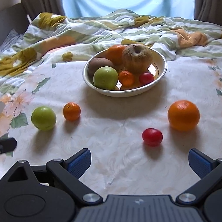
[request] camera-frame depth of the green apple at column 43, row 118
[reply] approximately 29.6cm
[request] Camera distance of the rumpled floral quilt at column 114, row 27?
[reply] approximately 102.1cm
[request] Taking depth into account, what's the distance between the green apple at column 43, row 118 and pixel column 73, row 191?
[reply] approximately 25.8cm
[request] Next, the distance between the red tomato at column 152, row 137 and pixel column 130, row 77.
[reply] approximately 14.5cm
